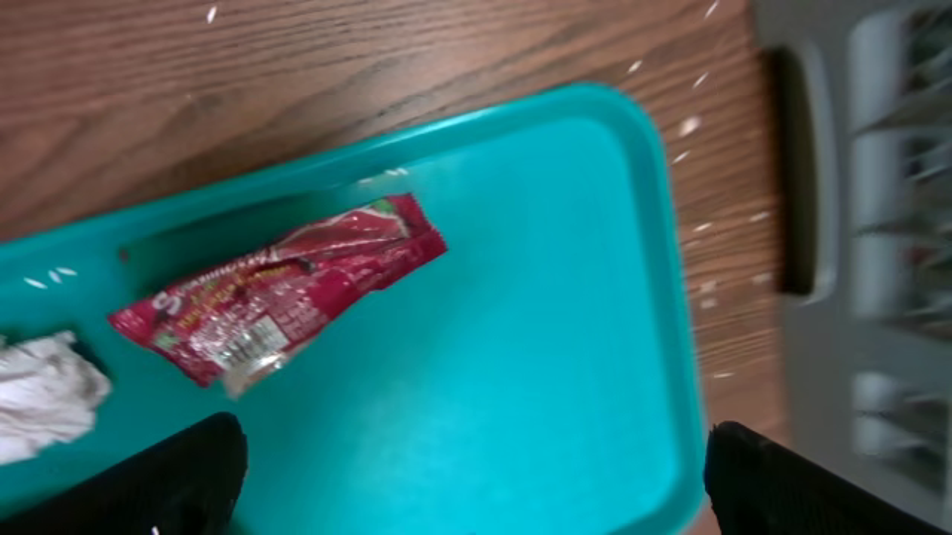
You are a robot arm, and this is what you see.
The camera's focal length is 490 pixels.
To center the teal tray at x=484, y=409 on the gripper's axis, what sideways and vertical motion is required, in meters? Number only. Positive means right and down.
[0.004, 0.124]
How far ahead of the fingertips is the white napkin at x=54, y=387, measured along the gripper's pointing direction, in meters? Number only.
0.084
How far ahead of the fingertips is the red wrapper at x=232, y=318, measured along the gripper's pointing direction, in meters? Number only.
0.111
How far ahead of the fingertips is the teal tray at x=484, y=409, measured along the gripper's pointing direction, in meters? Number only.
0.145
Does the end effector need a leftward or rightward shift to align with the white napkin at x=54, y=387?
left
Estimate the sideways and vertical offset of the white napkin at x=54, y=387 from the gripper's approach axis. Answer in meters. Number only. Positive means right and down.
[-0.174, 0.058]
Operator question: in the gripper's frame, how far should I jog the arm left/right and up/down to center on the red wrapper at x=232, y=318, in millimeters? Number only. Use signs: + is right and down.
[-108, 42]
